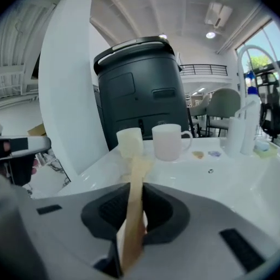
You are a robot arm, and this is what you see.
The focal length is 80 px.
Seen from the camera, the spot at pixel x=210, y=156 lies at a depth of 21 cm.
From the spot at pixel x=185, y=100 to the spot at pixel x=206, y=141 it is 29 cm.
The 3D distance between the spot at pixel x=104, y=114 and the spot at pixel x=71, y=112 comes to 23 cm.
